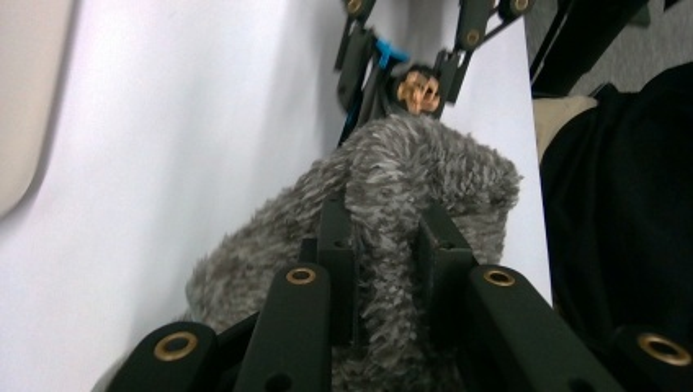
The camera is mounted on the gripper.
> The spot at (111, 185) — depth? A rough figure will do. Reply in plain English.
184 millimeters or so.
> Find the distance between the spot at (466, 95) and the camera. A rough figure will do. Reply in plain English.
The depth is 214 millimeters.
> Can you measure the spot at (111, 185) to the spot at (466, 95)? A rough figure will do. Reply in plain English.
205 millimeters or so.
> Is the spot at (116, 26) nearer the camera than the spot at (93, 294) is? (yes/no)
No
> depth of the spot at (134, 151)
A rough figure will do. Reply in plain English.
It's 190 millimeters away.
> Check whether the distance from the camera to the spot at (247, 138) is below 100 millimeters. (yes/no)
No
